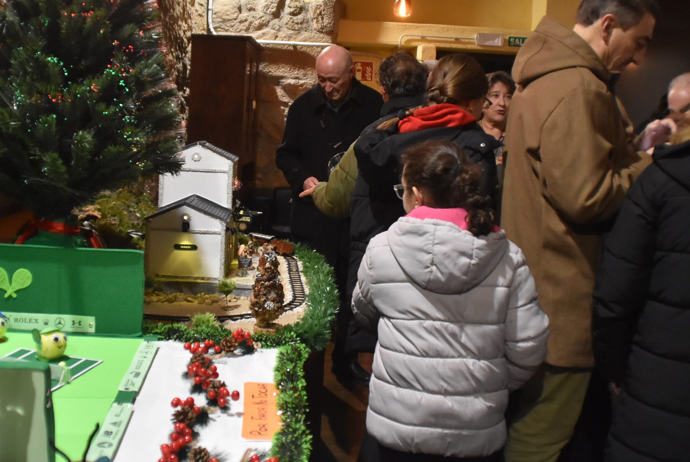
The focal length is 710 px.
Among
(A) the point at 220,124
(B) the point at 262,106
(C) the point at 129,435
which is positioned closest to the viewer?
(C) the point at 129,435

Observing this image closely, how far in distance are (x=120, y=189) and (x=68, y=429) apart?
0.73m

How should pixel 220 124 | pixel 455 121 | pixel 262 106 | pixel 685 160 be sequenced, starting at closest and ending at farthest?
pixel 685 160
pixel 455 121
pixel 220 124
pixel 262 106

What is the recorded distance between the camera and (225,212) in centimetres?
217

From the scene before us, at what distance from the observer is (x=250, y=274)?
242 centimetres

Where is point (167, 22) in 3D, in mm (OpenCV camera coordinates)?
(-1113, -1311, 4344)

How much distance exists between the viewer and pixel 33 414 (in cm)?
102

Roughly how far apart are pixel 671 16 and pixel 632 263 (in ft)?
20.1

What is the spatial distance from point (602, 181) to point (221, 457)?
1.12 m

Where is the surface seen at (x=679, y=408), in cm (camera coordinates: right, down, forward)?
(73, 39, 162)

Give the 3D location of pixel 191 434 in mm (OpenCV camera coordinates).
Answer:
(-270, 356, 1237)

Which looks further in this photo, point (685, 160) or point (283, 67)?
point (283, 67)

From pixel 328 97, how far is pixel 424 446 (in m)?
2.21

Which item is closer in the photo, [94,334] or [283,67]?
[94,334]

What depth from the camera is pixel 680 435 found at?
1620mm

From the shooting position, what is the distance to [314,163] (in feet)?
11.8

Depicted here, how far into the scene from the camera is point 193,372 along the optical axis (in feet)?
4.72

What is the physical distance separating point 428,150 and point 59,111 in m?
0.86

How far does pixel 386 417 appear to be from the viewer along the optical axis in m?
1.67

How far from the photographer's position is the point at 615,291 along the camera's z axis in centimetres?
166

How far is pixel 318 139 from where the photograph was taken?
355cm

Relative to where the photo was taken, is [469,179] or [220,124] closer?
[469,179]

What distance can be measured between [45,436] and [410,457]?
916 mm
